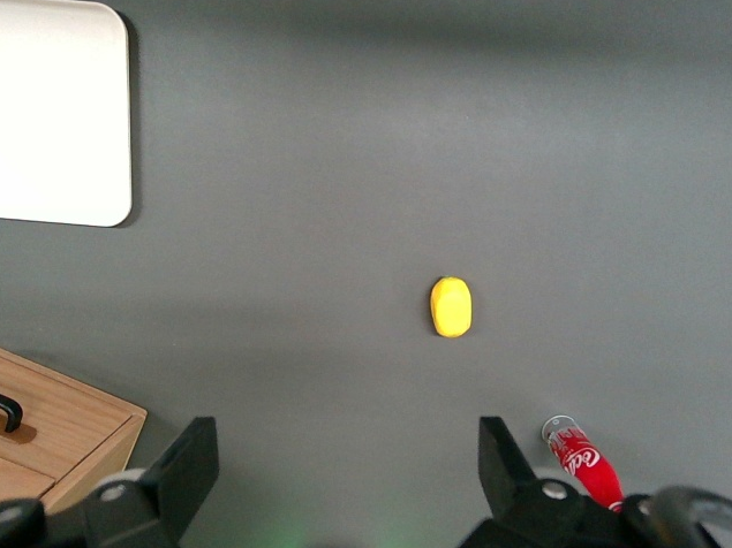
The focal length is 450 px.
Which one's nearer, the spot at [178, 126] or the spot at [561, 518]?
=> The spot at [561, 518].
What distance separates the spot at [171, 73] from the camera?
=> 0.547 meters.
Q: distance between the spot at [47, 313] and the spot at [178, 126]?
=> 0.318 meters.
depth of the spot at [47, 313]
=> 0.610 meters.
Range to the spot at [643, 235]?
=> 0.581 meters.
